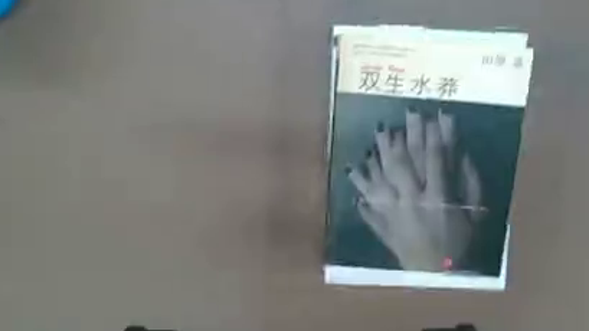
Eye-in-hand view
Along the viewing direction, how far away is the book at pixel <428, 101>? 485 millimeters.
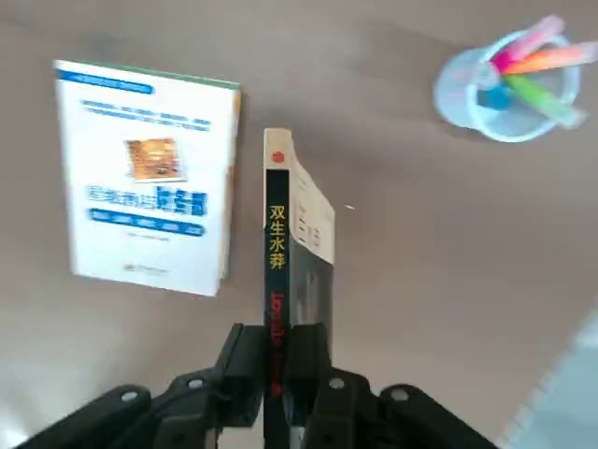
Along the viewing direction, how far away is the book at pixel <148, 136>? 371 millimeters.
